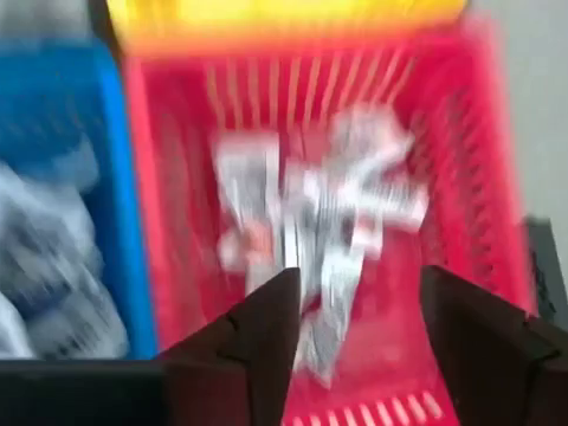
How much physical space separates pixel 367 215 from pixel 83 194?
0.357 ft

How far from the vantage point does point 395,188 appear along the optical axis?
158 millimetres

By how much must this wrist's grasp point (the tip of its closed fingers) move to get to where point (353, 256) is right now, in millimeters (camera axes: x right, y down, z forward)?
(8, -1, 51)

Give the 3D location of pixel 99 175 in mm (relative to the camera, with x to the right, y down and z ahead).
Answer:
(-67, -14, 146)

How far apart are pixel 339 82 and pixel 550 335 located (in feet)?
0.361

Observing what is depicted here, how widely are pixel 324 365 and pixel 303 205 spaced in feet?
0.225

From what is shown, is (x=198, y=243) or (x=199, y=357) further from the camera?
(x=198, y=243)

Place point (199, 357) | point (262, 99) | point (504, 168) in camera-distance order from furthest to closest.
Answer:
1. point (262, 99)
2. point (504, 168)
3. point (199, 357)

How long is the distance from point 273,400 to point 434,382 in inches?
4.85

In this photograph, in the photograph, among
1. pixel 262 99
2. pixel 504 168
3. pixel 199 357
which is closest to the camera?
pixel 199 357

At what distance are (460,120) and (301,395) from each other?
0.129 meters

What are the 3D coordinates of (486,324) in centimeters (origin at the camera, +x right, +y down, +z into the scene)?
(3.7, 2.1, 6.7)

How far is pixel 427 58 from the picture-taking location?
0.429ft

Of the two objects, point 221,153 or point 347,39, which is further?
point 221,153

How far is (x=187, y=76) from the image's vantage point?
0.420ft

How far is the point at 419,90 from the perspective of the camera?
146mm

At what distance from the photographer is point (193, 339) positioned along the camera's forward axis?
6.6cm

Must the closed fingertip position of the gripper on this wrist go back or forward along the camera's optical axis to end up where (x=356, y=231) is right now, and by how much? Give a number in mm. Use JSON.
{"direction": "forward", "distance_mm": 50}

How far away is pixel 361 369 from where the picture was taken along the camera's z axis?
0.167 metres

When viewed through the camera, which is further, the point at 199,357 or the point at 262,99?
the point at 262,99

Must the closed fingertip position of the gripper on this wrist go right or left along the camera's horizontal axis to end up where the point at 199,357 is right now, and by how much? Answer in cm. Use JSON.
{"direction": "left", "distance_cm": 3.4}

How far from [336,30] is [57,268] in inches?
4.90

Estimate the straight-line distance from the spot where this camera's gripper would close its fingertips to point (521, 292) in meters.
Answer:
0.060

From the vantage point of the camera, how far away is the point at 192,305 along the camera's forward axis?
12.9 cm

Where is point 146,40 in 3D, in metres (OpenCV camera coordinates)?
(-0.040, -0.051, 0.117)

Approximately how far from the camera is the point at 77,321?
13.9 cm

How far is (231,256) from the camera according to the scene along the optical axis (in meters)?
0.156
